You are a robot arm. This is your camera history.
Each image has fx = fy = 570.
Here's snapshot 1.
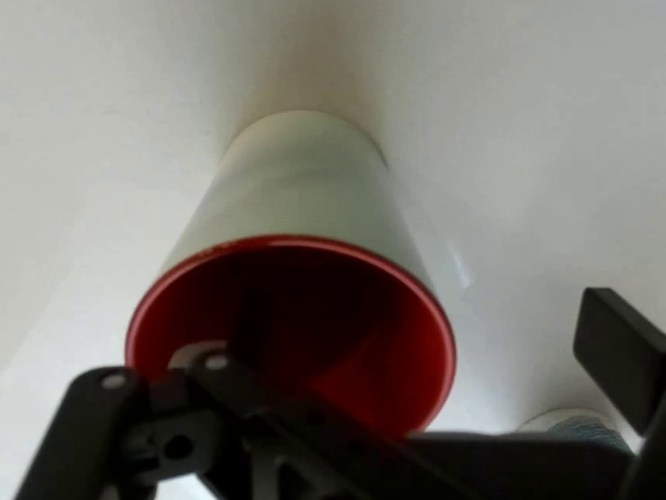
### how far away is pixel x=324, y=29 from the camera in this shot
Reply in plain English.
Measured from the camera, pixel x=324, y=29 is 0.205 m away.

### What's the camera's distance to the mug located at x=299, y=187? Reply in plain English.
The range from the camera to the mug located at x=299, y=187 is 0.153 m.

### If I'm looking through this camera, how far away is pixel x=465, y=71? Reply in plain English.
The image puts pixel x=465, y=71 at a depth of 0.214 m.

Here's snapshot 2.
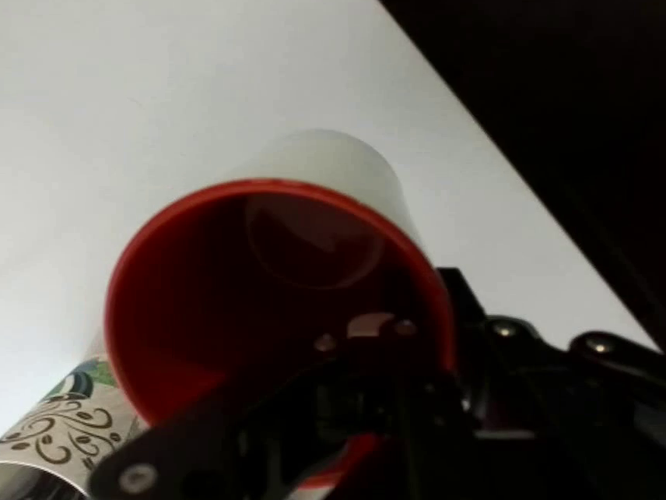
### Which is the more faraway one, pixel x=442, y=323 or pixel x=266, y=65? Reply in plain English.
For pixel x=442, y=323 versus pixel x=266, y=65, the deeper object is pixel x=266, y=65.

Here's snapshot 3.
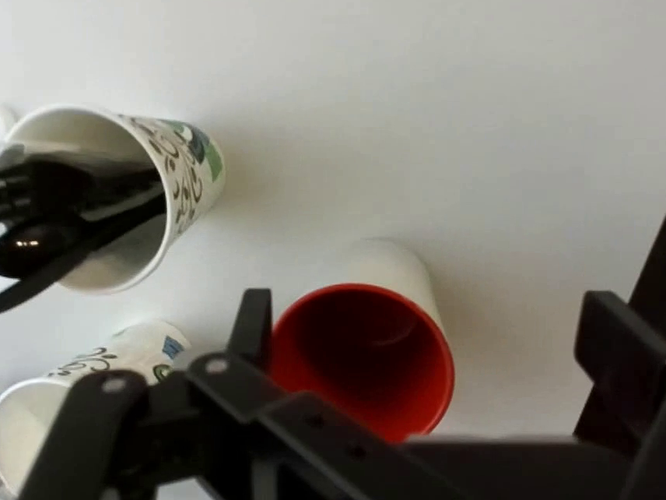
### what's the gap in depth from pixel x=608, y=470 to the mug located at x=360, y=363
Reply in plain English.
The additional distance from the camera to the mug located at x=360, y=363, beyond pixel x=608, y=470, is 0.253 m.

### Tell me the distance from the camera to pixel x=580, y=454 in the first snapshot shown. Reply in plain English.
Relative to the camera, pixel x=580, y=454 in the first snapshot shown sits at a depth of 0.094 m.

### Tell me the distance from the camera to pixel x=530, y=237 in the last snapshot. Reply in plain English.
Pixel x=530, y=237 in the last snapshot has a depth from the camera of 0.338 m.

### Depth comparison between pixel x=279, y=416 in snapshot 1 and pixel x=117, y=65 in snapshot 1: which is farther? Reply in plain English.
Looking at pixel x=279, y=416 in snapshot 1 and pixel x=117, y=65 in snapshot 1, the one further back is pixel x=117, y=65 in snapshot 1.

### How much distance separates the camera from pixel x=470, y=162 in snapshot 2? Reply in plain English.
Measured from the camera, pixel x=470, y=162 in snapshot 2 is 0.311 m away.

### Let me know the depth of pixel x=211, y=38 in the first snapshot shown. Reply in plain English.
Pixel x=211, y=38 in the first snapshot shown sits 0.206 m from the camera.

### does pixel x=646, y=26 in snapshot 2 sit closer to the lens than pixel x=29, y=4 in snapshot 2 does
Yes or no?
no

